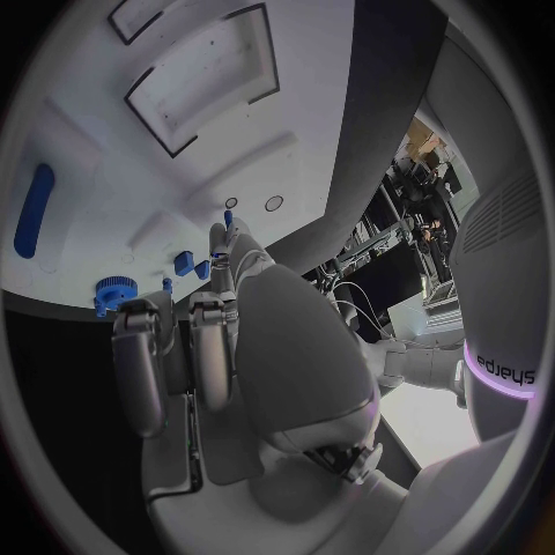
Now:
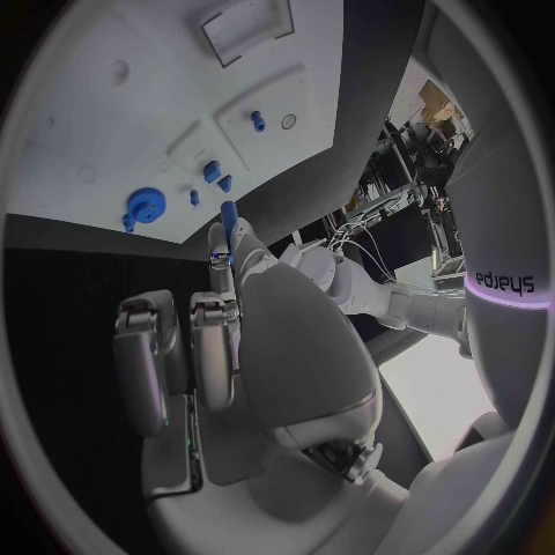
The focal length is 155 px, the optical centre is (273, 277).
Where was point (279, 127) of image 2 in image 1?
[262, 211]
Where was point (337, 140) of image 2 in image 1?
[329, 208]
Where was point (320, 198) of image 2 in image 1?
[310, 256]
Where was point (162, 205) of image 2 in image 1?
[133, 293]
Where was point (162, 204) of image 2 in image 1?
[132, 292]
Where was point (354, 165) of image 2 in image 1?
[346, 224]
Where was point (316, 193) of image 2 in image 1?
[305, 254]
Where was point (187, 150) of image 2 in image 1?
[153, 244]
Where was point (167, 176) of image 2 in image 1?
[134, 266]
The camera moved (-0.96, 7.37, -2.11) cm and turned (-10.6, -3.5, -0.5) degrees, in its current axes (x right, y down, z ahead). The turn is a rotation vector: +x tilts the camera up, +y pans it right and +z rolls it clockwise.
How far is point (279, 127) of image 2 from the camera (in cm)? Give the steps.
Match in image 1: (262, 211)
Lens distortion: too large to triangulate
Depth by eye ≈ 17.9 cm
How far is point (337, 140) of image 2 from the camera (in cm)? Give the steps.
Match in image 1: (329, 208)
Lens distortion: too large to triangulate
Depth by eye ≈ 24.9 cm
